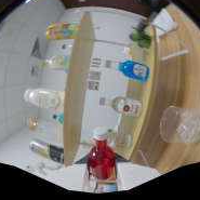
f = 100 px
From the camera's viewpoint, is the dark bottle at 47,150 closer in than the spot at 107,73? Yes.
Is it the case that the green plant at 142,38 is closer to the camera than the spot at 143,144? Yes.
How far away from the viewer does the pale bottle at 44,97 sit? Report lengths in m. 0.198
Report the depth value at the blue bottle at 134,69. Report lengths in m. 0.183
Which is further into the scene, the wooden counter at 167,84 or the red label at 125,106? wooden counter
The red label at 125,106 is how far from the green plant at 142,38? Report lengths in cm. 16.8
